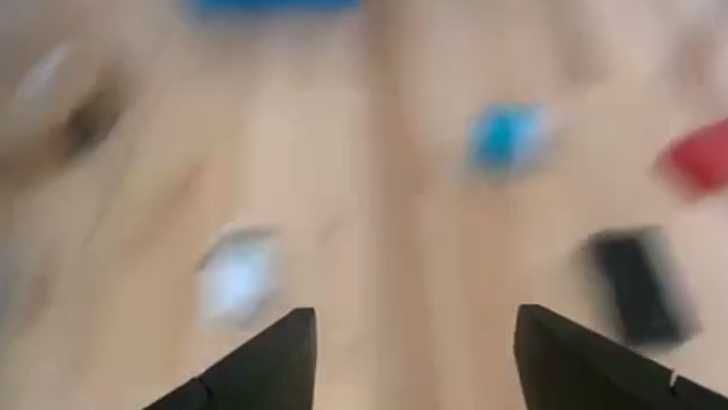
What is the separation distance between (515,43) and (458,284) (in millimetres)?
215

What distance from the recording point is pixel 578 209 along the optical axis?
33.3 centimetres

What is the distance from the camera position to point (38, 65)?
36.1 centimetres

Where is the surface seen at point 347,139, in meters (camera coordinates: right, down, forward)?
(-0.011, -0.043, 0.368)

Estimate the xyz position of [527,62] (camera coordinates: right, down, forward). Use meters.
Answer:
(0.121, -0.105, 0.411)

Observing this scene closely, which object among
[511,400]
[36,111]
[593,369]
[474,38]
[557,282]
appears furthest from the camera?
[474,38]

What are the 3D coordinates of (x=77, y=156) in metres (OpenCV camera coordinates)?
(-0.183, -0.031, 0.356)

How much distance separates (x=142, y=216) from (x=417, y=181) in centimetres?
16.8

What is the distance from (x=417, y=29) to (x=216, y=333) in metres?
0.277

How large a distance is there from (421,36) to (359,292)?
0.731 feet

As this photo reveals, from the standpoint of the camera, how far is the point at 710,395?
0.066m

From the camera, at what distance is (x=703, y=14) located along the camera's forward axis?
44.4 centimetres

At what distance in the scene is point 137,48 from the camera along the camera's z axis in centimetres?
42.3

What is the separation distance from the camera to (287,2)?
44.1 centimetres

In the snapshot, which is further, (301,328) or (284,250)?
(284,250)

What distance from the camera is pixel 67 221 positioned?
331 millimetres

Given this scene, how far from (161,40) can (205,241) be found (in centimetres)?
19.2

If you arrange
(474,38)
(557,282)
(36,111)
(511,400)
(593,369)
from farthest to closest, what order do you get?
1. (474,38)
2. (36,111)
3. (557,282)
4. (511,400)
5. (593,369)

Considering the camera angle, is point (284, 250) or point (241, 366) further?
point (284, 250)

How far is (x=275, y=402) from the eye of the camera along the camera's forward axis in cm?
7.4

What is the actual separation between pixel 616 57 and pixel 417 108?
6.32 inches

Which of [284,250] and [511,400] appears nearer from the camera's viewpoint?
[511,400]

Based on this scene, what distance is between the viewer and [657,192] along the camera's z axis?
0.341 metres
